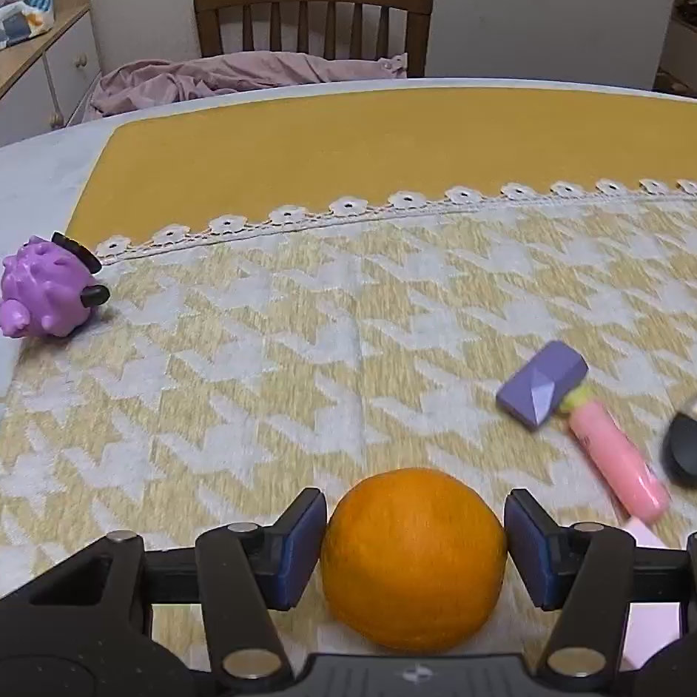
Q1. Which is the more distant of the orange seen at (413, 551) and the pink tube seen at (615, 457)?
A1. The pink tube.

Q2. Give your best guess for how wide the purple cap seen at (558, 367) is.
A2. 2.1 centimetres.

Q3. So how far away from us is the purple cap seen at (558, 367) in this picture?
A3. 22.1 centimetres.

